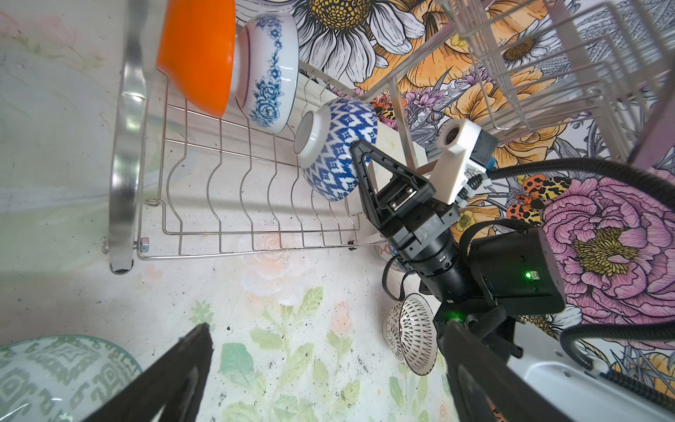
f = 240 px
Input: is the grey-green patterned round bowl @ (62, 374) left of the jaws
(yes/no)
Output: yes
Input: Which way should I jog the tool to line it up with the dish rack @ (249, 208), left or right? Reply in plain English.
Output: Relative to my fingers, the dish rack @ (249, 208) is on my left.
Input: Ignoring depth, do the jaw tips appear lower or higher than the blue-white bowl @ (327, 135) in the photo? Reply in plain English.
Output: In the photo, the jaw tips appear lower than the blue-white bowl @ (327, 135).
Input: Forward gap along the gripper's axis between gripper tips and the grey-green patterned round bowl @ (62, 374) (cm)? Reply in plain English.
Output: Along where the gripper points, the separation between its tips and the grey-green patterned round bowl @ (62, 374) is 4.1 cm.
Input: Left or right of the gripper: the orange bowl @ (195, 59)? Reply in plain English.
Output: To grasp the orange bowl @ (195, 59), the jaws have to slide left.
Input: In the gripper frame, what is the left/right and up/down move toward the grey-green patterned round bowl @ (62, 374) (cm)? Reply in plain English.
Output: The sideways and vertical offset from the gripper's axis to the grey-green patterned round bowl @ (62, 374) is 19.0 cm to the left and 9.1 cm down.
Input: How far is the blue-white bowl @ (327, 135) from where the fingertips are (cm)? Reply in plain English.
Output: The blue-white bowl @ (327, 135) sits 18.5 cm from the gripper's fingertips.
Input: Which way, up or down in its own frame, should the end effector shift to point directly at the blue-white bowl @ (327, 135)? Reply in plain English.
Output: In gripper coordinates, pointing straight at the blue-white bowl @ (327, 135) requires the gripper to move up.
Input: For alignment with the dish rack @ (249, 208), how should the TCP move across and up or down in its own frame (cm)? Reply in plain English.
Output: The sideways and vertical offset from the gripper's axis to the dish rack @ (249, 208) is 10.2 cm to the left and 5.9 cm down.
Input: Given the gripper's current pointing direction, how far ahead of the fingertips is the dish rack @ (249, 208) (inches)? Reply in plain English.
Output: In the pointing direction, the distance still to close between the jaws and the dish rack @ (249, 208) is 8.6 in.
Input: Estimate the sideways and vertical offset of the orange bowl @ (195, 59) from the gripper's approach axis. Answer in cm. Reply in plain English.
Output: To center the orange bowl @ (195, 59) on the tool axis, the gripper moves 11.0 cm to the left and 10.0 cm up.
